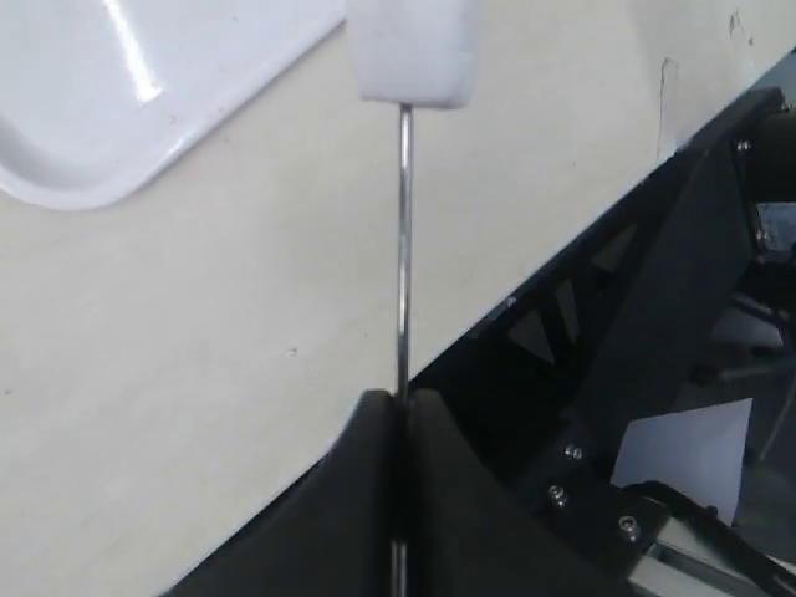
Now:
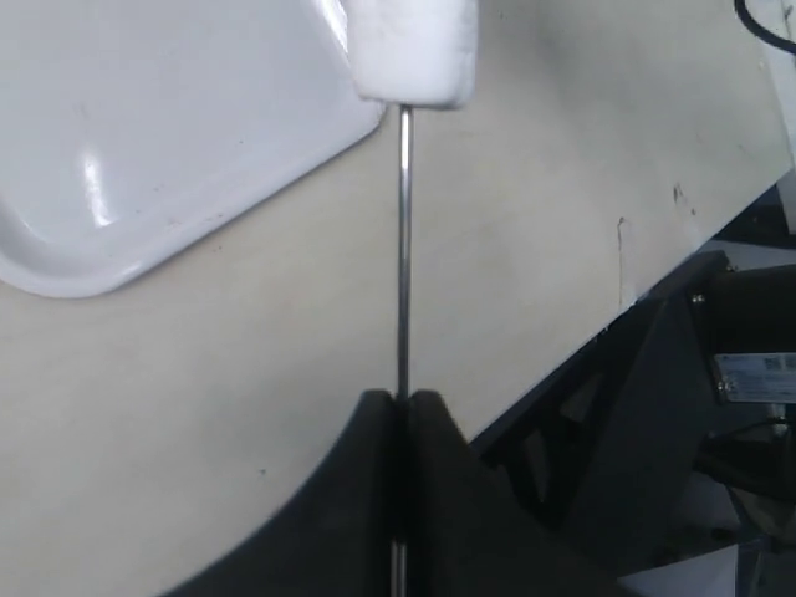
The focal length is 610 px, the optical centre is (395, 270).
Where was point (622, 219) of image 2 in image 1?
[667, 60]
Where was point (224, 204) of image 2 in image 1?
[225, 95]
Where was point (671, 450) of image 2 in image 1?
[700, 299]
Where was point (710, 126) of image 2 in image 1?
out of view
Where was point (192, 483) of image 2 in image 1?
[226, 368]
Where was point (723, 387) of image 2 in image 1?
[762, 236]
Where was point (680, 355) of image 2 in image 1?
[719, 206]
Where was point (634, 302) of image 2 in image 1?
[673, 153]
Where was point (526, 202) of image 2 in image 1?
[558, 52]
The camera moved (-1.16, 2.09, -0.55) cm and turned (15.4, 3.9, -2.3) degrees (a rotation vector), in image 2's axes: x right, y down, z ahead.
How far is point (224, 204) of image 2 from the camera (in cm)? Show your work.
Match in image 1: (225, 95)
Lens distortion: small
Corrected for the turn = (225, 95) rotated by (-15.4, -3.9, 2.3) degrees = (191, 254)
Disparity in y = 254 - 204 = 50 px
Pixels from centre = 254 - 270 = -16 px
Depth = (focal length * move down - pixels from centre * move ahead) / disparity = (610 * 2.09 - (-16) * (-0.55)) / 50 = (1274.9 - 8.8) / 50 = 1266.1 / 50 = 25.3 cm
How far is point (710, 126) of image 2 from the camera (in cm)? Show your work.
Match in image 1: out of view, so can't triangulate
Depth by eye ≈ 60.8 cm
